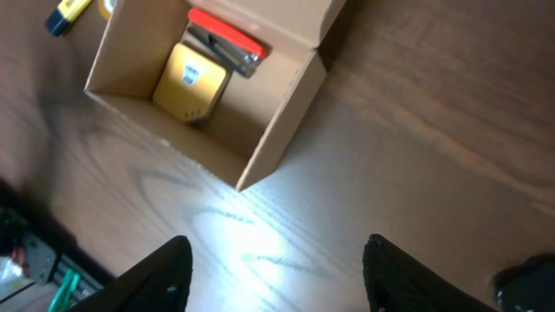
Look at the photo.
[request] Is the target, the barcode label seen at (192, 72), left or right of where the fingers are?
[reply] Left
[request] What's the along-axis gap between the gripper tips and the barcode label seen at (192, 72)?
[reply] ~27.4 cm
